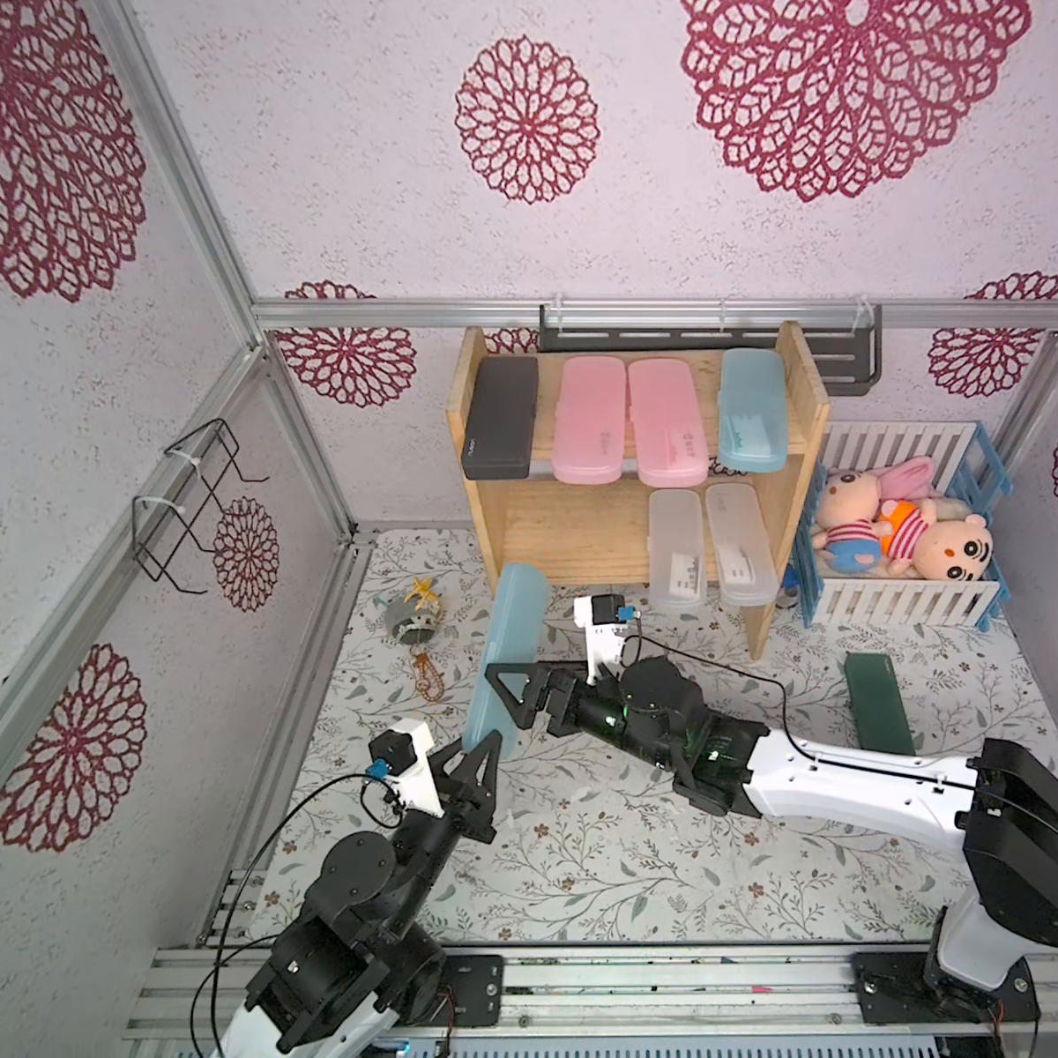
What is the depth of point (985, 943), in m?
0.575
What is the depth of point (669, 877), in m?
0.839
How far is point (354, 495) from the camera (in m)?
1.239
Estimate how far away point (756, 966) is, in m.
0.784
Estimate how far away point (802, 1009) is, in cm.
74.3
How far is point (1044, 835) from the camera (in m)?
0.479
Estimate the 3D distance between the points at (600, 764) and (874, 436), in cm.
71.2
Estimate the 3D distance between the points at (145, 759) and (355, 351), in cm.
63.2
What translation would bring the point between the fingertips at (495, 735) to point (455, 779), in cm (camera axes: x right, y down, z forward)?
-2.5, 2.6, -7.0
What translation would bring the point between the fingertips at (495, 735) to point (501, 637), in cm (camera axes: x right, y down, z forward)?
0.6, -10.5, -0.3
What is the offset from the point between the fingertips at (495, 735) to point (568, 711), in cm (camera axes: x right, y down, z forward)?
8.3, -3.8, -6.0
